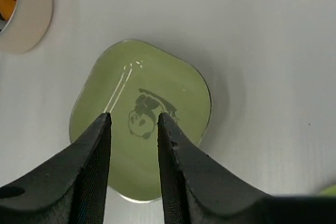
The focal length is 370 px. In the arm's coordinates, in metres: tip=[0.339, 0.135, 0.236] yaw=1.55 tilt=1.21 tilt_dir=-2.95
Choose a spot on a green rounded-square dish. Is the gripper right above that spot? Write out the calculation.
Green rounded-square dish: at (150, 70)
Going straight down, the gripper lands at: (255, 150)
Gap right in the image ~ -0.100 m
Gap up in the image ~ 0.085 m
Image right, in the arm's axes = (cos(yaw), sin(yaw)) = (cos(1.55), sin(1.55)) = (0.021, 1.000)
Image up, in the arm's axes = (-sin(yaw), cos(yaw)) = (-1.000, 0.021)
Move = gap right * image right + gap up * image up = -0.100 * (0.021, 1.000) + 0.085 * (-1.000, 0.021) = (-0.087, -0.098) m
Goal = tip + move = (0.339, 0.135) + (-0.087, -0.098) = (0.252, 0.037) m
Distance to move = sqrt((-0.087)**2 + (-0.098)**2) = 0.131 m
Lined up (within 0.02 m)? 0.131 >= 0.02, so no
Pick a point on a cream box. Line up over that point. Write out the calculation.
Cream box: at (28, 19)
Going straight down, the gripper lands at: (255, 150)
Gap right in the image ~ -0.252 m
Gap up in the image ~ 0.164 m
Image right, in the arm's axes = (cos(yaw), sin(yaw)) = (cos(1.55), sin(1.55)) = (0.021, 1.000)
Image up, in the arm's axes = (-sin(yaw), cos(yaw)) = (-1.000, 0.021)
Move = gap right * image right + gap up * image up = -0.252 * (0.021, 1.000) + 0.164 * (-1.000, 0.021) = (-0.169, -0.249) m
Goal = tip + move = (0.339, 0.135) + (-0.169, -0.249) = (0.170, -0.114) m
Distance to move = sqrt((-0.169)**2 + (-0.249)**2) = 0.301 m
Already lined up (within 0.02 m)? 0.301 >= 0.02, so no
